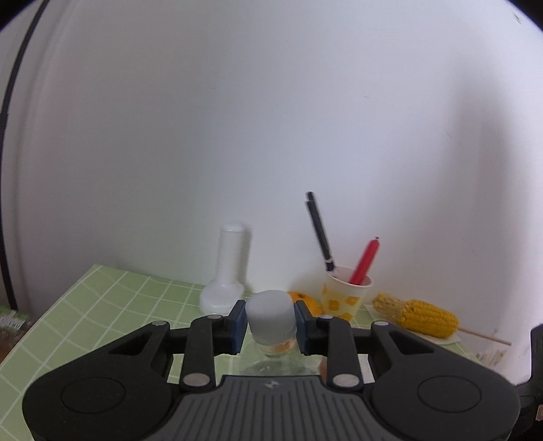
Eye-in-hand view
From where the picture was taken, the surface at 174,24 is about 12.2 in away.
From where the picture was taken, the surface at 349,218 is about 15.7 in away.
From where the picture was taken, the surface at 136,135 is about 14.2 in away.
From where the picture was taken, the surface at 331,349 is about 2.9 in away.
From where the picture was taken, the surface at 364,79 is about 13.5 in away.
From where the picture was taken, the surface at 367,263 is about 14.5 in away.
